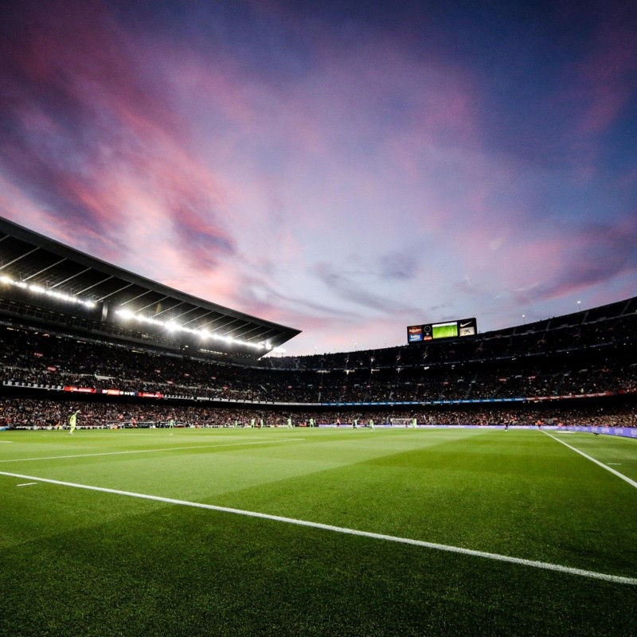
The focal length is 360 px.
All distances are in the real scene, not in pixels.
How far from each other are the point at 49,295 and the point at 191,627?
58.2 m

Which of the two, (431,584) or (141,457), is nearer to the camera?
(431,584)

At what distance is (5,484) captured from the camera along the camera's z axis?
7406 mm

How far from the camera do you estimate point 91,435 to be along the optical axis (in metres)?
27.8

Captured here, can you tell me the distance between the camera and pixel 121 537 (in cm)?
421

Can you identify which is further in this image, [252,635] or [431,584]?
[431,584]

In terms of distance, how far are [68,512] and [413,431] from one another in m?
39.1

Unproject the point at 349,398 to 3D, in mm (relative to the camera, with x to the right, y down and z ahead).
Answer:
(6715, 17085, 76438)

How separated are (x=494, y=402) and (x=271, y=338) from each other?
45.8 meters

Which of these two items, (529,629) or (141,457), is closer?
(529,629)

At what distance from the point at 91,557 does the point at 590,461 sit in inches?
564

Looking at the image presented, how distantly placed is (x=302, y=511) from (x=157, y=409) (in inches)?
2241

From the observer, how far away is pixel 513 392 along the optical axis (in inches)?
2415

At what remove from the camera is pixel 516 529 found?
4.63 meters

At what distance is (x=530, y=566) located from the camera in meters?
3.48

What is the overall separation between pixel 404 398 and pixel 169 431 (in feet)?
157

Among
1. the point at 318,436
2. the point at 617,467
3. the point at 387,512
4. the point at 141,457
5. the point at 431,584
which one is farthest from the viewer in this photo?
the point at 318,436

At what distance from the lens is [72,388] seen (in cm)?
4547

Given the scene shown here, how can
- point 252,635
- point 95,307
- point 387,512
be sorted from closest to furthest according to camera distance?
1. point 252,635
2. point 387,512
3. point 95,307

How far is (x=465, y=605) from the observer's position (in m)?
2.71

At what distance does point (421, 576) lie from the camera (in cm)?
322

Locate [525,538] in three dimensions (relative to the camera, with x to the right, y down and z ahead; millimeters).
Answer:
(2494, 2647, 4305)

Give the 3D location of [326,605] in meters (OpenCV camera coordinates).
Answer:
(0.06, 2.15, 2.68)
